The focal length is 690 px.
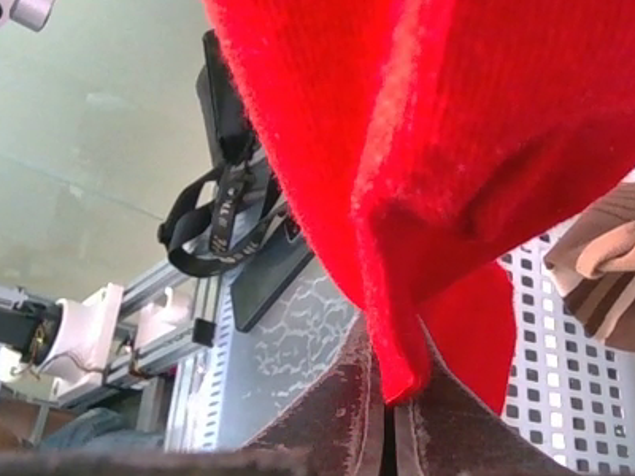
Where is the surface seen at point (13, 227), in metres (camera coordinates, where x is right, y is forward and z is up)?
(-0.816, 1.955, 0.027)

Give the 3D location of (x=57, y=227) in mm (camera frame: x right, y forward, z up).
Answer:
(-704, 1968, 28)

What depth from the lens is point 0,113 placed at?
1.700 meters

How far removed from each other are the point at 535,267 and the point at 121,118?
4.963 ft

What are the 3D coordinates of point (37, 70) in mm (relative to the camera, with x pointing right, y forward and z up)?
(-627, 1628, 379)

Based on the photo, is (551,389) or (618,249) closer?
(618,249)

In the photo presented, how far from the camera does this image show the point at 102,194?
1887mm

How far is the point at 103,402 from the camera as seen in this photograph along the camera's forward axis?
1063mm

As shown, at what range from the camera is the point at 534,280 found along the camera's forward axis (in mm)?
363

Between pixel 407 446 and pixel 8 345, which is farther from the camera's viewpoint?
pixel 8 345

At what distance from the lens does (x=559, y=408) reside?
33.8 centimetres

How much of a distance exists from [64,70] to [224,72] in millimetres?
921

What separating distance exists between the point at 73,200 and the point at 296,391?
4.719 ft

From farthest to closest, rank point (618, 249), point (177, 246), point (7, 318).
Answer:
1. point (7, 318)
2. point (177, 246)
3. point (618, 249)

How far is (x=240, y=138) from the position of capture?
2.666ft

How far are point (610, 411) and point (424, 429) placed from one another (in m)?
0.305

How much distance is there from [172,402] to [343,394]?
76.3 cm

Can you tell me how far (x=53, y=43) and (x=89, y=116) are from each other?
7.68 inches

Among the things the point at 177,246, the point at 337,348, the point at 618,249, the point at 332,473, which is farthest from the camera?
the point at 177,246

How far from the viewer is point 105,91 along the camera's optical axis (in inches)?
65.69

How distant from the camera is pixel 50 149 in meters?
1.784

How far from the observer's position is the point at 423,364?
0.335 feet

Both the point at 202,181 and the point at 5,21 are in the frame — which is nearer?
the point at 5,21
